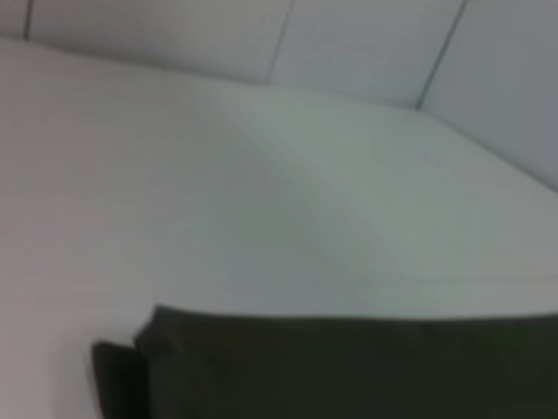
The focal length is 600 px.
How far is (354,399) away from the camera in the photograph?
1.269ft

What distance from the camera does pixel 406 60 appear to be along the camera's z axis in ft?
3.781

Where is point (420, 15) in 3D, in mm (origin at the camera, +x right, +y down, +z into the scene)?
(258, -354, 1109)

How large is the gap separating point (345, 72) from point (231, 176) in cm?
53.8

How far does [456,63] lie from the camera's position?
45.91 inches

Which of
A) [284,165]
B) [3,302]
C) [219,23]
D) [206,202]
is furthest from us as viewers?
[219,23]

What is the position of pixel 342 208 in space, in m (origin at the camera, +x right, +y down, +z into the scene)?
(0.070, -0.001, 0.657)

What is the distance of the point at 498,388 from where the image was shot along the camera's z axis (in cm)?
44.7

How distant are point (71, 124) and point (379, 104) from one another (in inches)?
25.63

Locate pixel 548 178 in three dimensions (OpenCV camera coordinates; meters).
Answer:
(0.450, -0.051, 1.011)

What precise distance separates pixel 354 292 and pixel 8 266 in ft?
0.876

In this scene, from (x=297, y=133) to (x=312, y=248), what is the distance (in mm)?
313

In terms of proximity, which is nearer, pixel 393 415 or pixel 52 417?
pixel 52 417

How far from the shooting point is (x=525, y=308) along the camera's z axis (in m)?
0.581

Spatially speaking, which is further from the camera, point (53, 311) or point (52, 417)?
point (53, 311)

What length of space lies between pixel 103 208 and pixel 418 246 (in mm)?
321

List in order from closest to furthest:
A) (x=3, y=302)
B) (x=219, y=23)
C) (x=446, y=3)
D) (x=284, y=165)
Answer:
(x=3, y=302), (x=284, y=165), (x=219, y=23), (x=446, y=3)

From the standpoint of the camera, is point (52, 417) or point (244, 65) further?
point (244, 65)

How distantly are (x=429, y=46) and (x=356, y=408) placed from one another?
92.5 cm

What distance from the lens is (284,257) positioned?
1.719 feet

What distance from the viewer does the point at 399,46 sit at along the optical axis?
112.6 cm

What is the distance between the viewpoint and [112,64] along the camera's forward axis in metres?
0.845

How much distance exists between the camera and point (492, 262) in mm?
650
